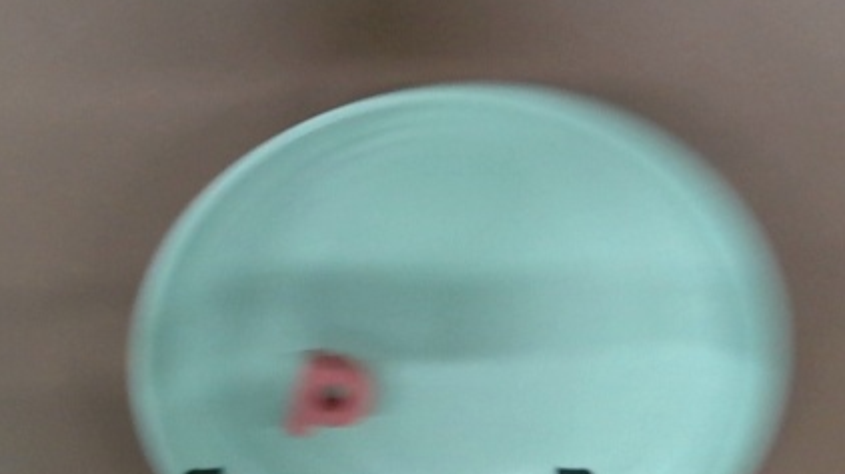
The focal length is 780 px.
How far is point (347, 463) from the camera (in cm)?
27.2
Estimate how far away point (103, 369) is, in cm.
26.6
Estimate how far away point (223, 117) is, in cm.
23.4
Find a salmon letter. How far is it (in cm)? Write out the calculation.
Location: (329, 391)
Edges: (297, 388), (368, 411)
Size in the image = sqrt((368 - 297)**2 + (411 - 388)**2) = 75 px
True size ~ 2.5 cm
Distance = focal length * true size / size in the image = 780 * 2.5 / 75 = 26.0 cm
